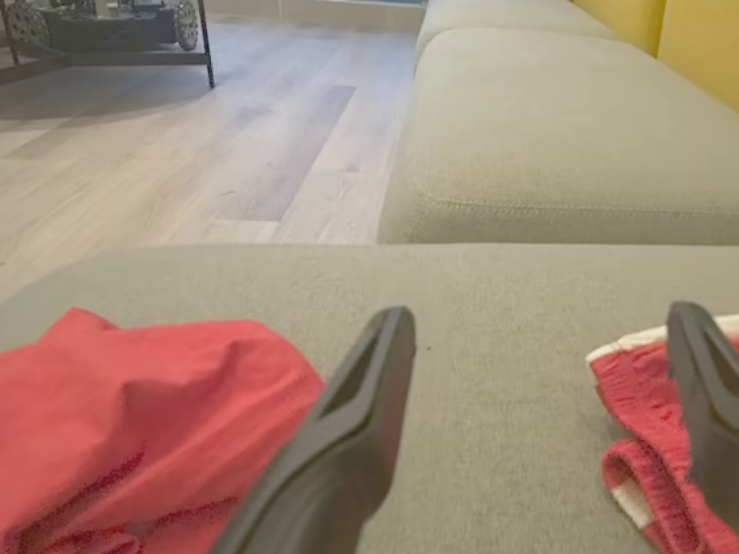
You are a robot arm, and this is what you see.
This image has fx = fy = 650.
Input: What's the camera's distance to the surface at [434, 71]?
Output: Somewhere near 109.6 centimeters.
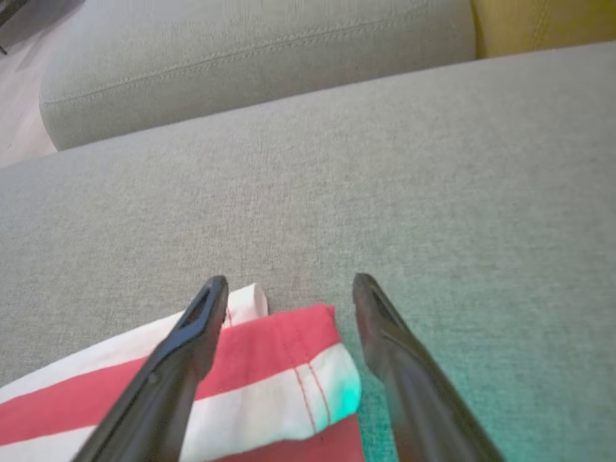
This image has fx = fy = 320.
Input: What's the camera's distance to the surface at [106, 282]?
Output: Somewhere near 18.4 centimeters.
